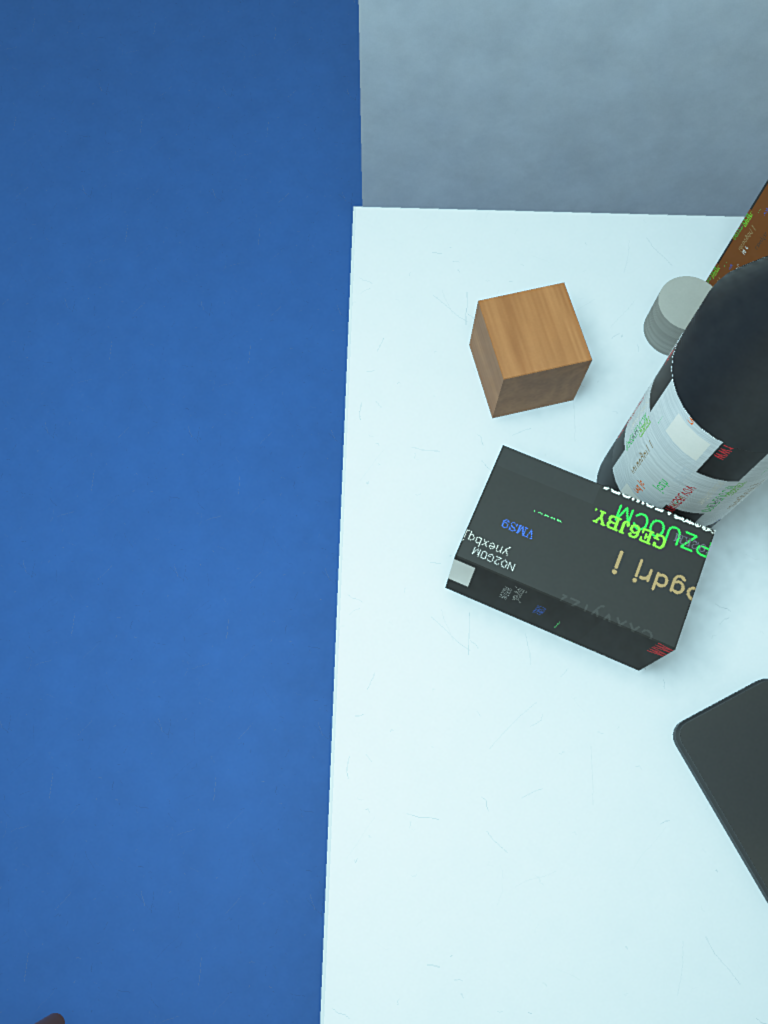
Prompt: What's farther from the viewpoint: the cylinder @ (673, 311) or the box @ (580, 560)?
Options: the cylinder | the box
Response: the cylinder

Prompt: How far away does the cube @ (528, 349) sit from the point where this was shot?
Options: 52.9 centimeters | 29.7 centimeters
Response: 52.9 centimeters

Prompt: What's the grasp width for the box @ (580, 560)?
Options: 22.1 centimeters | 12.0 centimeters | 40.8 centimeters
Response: 12.0 centimeters

